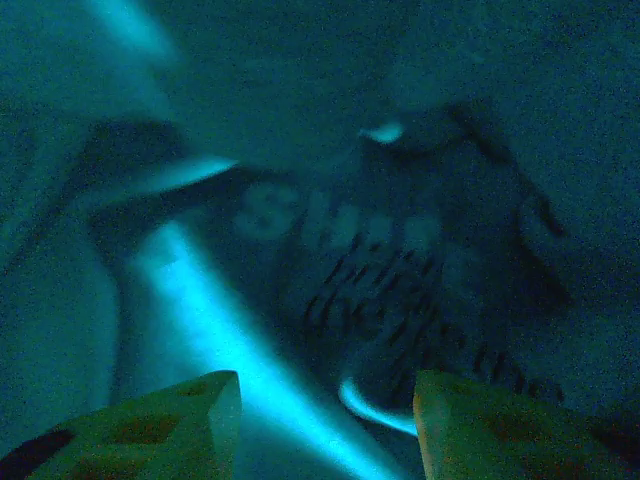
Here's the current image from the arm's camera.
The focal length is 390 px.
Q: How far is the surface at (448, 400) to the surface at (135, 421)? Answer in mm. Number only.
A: 58
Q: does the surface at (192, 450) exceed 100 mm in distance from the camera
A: No.
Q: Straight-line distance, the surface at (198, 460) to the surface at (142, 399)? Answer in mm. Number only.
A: 18
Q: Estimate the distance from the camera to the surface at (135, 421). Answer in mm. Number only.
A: 71
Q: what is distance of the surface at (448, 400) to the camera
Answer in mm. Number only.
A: 73
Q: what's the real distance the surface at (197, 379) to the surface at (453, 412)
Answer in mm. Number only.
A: 53
